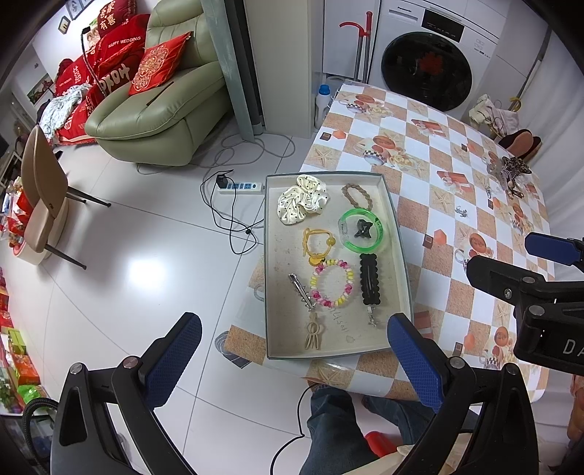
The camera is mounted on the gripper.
The spot at x=238, y=149 — depth (metres)?

The depth is 1.174 m.

Is the spot at x=252, y=141 in front of the spot at x=438, y=368, as seen from the camera? Yes or no?

no

What's the camera's distance to the spot at x=166, y=351 (metres)?

Roughly 0.074 m.

The spot at x=370, y=210 — depth (metres)?

Roughly 0.376 m.

What's the range from the camera to the spot at x=177, y=190 (metres)?

Roughly 1.102 m.

